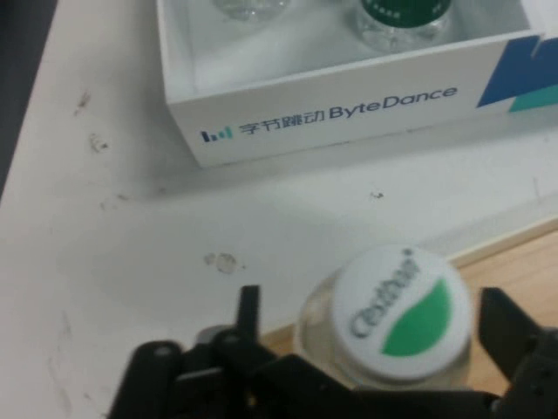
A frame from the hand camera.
Prompt: How far is it from the surface at (x=381, y=161) over to the surface at (x=502, y=277), in inches? Answer in a sentence.
Response: The straight-line distance between the surface at (x=381, y=161) and the surface at (x=502, y=277) is 4.0 inches.

Prompt: How long would a straight line from the surface at (x=431, y=221) to the box lettering near (x=333, y=114) be, in inches? Answer in a sentence.
Response: The segment joining the surface at (x=431, y=221) and the box lettering near (x=333, y=114) has a length of 3.5 inches.

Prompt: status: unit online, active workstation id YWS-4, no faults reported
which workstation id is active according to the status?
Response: YWS-4

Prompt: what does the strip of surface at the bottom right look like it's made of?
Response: light wood

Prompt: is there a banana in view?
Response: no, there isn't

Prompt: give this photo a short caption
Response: gripper at a bottle near a white box

Prompt: which is deeper the surface at (x=132, y=97) or the box lettering near (x=333, y=114)
Answer in a sentence.
Response: Comparing the surface at (x=132, y=97) with the box lettering near (x=333, y=114), the object at greater depth is the surface at (x=132, y=97).

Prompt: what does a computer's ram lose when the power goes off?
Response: the data stored in it

